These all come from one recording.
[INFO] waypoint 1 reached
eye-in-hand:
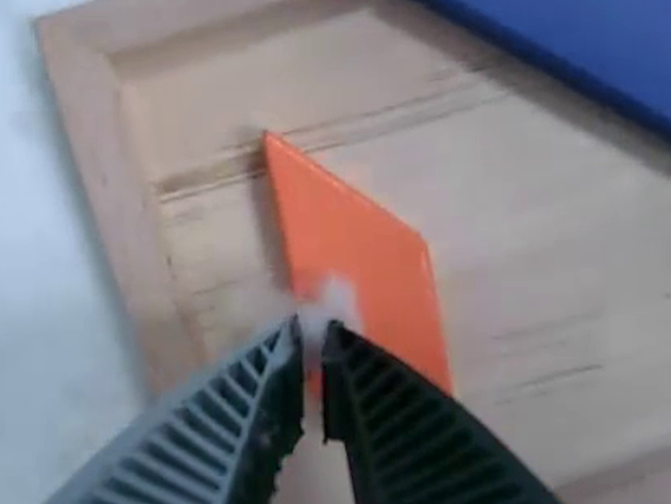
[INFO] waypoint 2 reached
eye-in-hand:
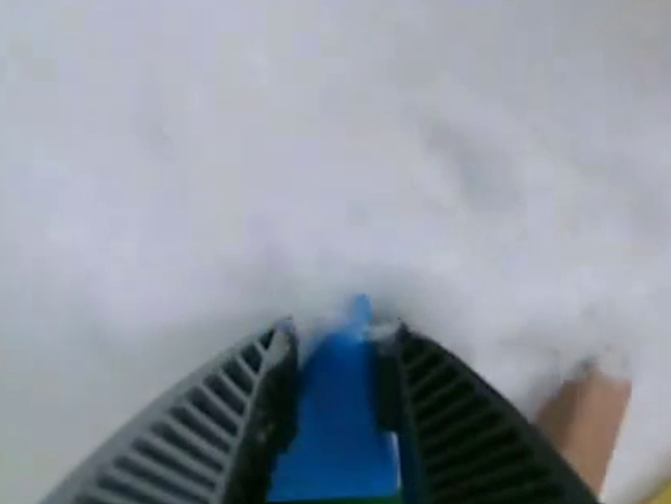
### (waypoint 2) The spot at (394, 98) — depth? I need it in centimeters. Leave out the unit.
10.0

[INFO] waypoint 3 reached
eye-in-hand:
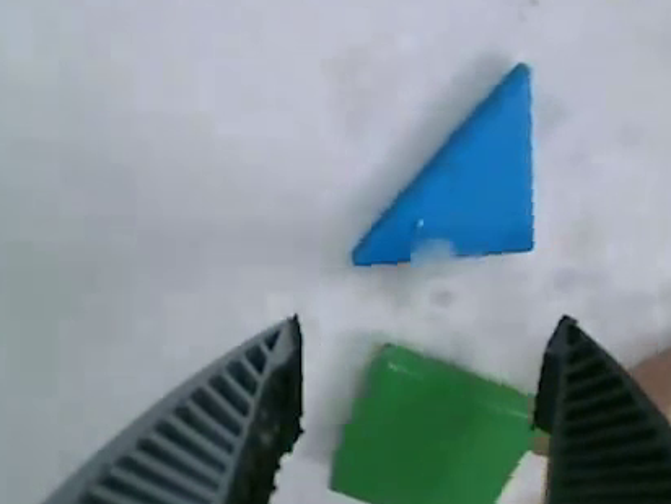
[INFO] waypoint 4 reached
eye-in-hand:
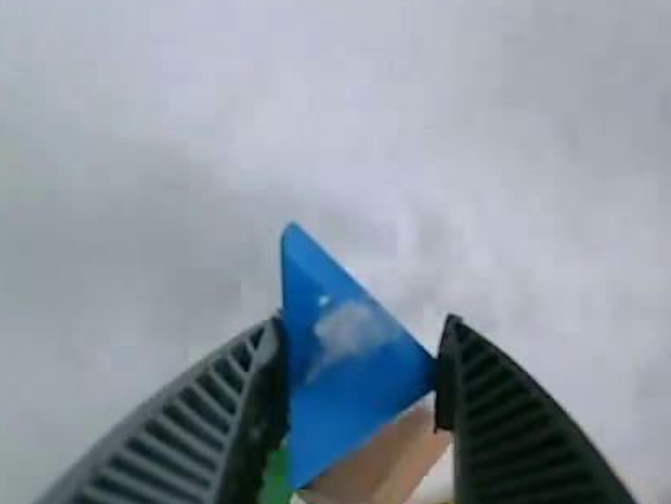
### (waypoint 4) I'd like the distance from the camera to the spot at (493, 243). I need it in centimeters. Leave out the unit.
14.8

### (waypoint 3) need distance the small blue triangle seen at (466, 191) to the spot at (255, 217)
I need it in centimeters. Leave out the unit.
4.0

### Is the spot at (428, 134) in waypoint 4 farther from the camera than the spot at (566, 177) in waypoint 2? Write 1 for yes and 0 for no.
1

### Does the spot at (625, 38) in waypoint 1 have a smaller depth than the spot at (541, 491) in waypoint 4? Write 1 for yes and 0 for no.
0

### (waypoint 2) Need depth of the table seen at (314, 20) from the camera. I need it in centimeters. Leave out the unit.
9.5

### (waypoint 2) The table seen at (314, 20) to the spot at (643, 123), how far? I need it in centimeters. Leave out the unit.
4.8

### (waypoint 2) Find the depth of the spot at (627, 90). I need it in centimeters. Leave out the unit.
9.9

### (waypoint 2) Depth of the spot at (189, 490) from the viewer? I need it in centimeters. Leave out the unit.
9.1

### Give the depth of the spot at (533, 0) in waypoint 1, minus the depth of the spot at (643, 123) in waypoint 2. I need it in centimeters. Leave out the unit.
2.7

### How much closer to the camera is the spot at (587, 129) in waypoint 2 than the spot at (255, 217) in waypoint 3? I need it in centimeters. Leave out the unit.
3.7

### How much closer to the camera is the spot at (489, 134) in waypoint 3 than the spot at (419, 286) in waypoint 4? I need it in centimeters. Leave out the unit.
2.9

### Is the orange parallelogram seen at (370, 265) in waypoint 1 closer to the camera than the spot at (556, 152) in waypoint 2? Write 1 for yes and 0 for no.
0

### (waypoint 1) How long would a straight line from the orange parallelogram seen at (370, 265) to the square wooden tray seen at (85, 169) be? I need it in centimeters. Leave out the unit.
5.4

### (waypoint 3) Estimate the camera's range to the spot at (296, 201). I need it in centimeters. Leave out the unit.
13.8

